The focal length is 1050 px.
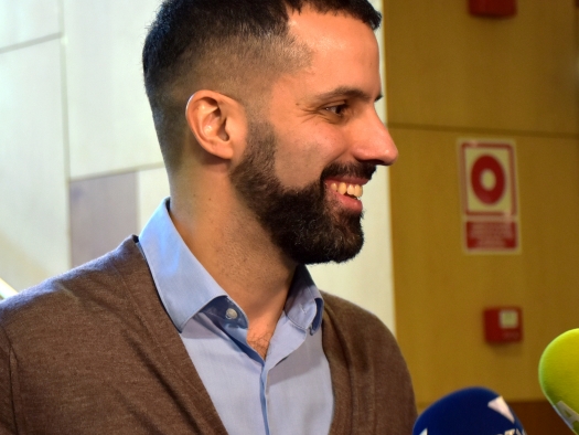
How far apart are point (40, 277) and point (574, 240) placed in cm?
215

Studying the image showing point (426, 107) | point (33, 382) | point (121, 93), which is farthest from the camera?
point (121, 93)

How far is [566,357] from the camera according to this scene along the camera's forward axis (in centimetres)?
157

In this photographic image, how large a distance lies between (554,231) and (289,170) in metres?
1.89

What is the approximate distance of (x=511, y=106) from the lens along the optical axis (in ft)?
11.0

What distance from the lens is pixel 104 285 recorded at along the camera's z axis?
1687mm

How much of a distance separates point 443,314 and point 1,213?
7.09 ft

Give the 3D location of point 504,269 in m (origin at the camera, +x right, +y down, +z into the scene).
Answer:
(0.67, 0.16, 3.30)

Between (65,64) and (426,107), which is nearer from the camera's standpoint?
(426,107)

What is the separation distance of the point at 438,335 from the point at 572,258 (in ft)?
1.89

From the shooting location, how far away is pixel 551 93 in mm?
3430

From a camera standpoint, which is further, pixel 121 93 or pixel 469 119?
pixel 121 93

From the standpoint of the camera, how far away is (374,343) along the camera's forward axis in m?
1.94

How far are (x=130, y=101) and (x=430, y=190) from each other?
1.36 m

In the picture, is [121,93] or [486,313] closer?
[486,313]

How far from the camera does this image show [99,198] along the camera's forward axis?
412cm

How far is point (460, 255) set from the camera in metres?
3.24

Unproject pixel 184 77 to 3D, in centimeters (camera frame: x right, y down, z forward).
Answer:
(-18, -24, 184)

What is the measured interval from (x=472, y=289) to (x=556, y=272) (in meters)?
0.33

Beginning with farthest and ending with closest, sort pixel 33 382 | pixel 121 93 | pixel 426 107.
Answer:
1. pixel 121 93
2. pixel 426 107
3. pixel 33 382

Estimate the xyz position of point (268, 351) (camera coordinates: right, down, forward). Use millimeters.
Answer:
(-35, 222, 1737)

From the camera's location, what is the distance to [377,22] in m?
1.86

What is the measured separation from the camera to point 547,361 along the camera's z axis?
62.8 inches
